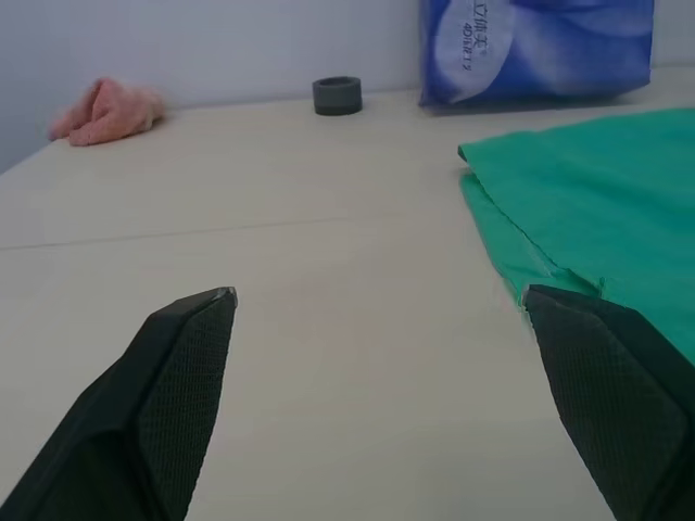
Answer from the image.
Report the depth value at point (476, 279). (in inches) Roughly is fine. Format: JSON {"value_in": 9}
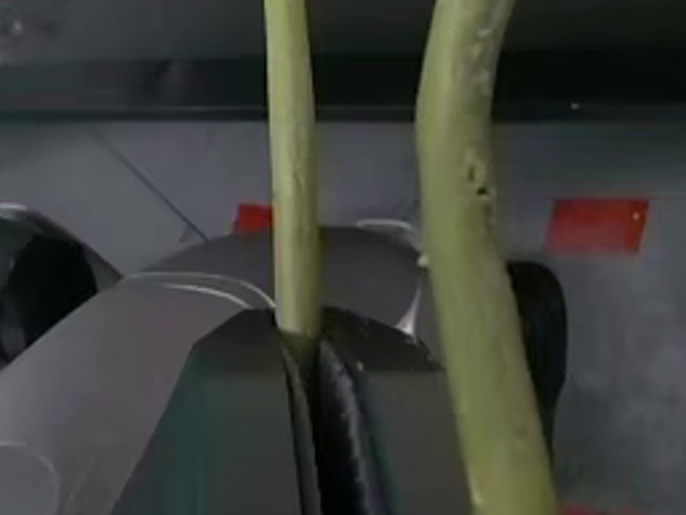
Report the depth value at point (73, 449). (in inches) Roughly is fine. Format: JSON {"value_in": 11}
